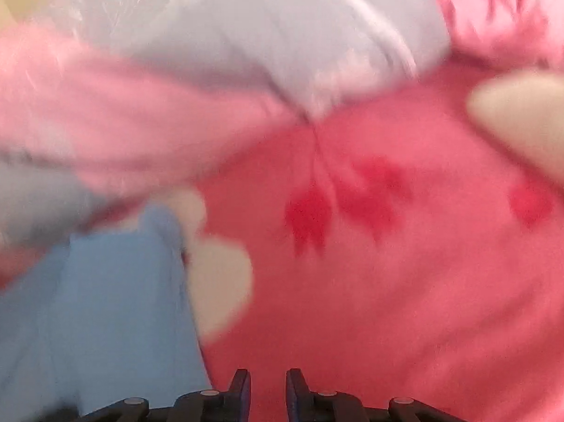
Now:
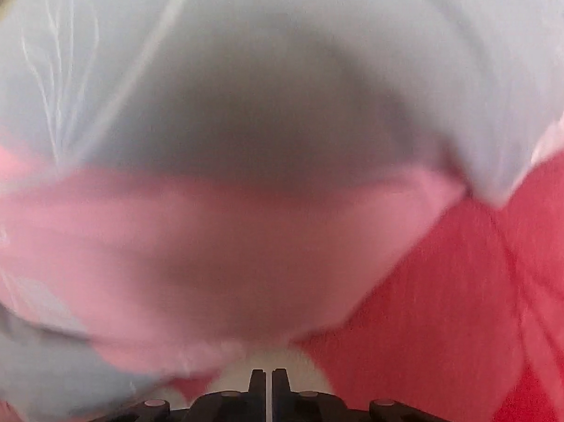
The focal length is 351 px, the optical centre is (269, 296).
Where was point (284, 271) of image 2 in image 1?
[264, 166]
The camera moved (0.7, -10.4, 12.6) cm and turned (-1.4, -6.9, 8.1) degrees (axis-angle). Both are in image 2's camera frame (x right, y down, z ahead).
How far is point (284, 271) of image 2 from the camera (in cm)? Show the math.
In image 1: (264, 166)
Lens distortion: too large to triangulate
Estimated depth ~ 14.6 cm
